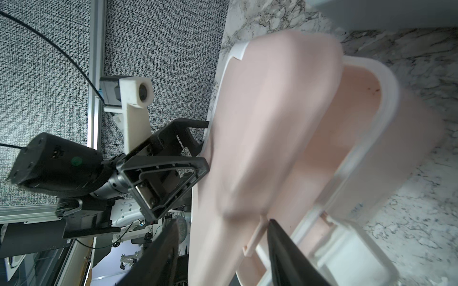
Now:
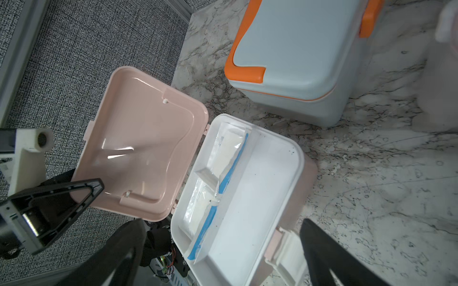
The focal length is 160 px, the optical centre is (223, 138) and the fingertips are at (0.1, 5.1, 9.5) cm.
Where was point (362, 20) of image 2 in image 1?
out of view
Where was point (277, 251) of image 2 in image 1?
[321, 247]
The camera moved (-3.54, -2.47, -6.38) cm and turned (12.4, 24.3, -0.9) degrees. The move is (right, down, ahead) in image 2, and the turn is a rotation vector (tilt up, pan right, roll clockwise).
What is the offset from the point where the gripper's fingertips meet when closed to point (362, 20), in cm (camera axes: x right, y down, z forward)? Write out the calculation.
In image 1: out of view, so can't triangulate
Depth by eye ≈ 16.6 cm
Right of the camera ≈ 14.5 cm
Down from the camera ≈ -11.5 cm
Offset = (right, down, depth) − fingertips = (14.5, -11.5, 16.6) − (0.1, 5.1, 9.5) = (14.4, -16.6, 7.1) cm
If I closed now, would that point be between the fingertips? no
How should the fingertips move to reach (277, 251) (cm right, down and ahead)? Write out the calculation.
In image 1: (321, 247)
Lens distortion: small, but non-square pixels can throw off triangulation
Depth by eye ≈ 17.9 cm
Right of the camera ≈ 6.1 cm
Down from the camera ≈ 11.8 cm
Offset = (right, down, depth) − fingertips = (6.1, 11.8, 17.9) − (0.1, 5.1, 9.5) = (6.0, 6.7, 8.4) cm
If I closed now, would that point be between the fingertips? no
